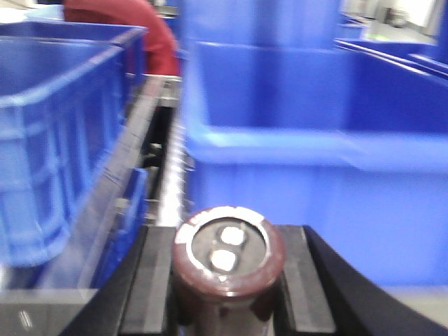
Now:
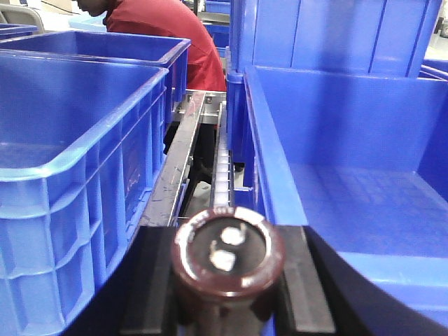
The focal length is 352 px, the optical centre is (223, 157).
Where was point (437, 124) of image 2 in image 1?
[352, 89]
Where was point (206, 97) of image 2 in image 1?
[164, 82]
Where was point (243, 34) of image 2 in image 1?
[187, 15]
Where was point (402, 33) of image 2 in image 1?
[322, 13]
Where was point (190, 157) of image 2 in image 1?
[147, 128]
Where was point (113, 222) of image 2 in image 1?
[77, 167]
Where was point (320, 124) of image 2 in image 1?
[258, 93]
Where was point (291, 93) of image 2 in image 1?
[232, 66]
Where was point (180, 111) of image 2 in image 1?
[139, 94]
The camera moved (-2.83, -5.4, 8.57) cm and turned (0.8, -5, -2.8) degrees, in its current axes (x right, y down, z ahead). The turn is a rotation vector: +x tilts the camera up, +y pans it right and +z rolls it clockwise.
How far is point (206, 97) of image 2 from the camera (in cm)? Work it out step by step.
In image 1: (164, 82)
Lens distortion: small
Corrected for the turn = (164, 82) rotated by (-0.8, 5, 2.8) degrees = (199, 86)
Disparity in y = 86 - 97 = -11 px
Pixels from centre = 86 - 157 = -71 px
Depth = (focal length * move down - pixels from centre * move ahead) / disparity = (352 * (-5.4) - (-71) * 8.57) / (-11) = (-1900.8 - (-608.47)) / (-11) = -1292.33 / (-11) = 117.5 cm
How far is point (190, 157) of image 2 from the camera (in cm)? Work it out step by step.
In image 1: (147, 128)
Lens distortion: small
Corrected for the turn = (147, 128) rotated by (-0.8, 5, 2.8) degrees = (180, 130)
Disparity in y = 130 - 157 = -27 px
Pixels from centre = 130 - 157 = -27 px
Depth = (focal length * move down - pixels from centre * move ahead) / disparity = (352 * (-5.4) - (-27) * 8.57) / (-27) = (-1900.8 - (-231.39)) / (-27) = -1669.41 / (-27) = 61.8 cm
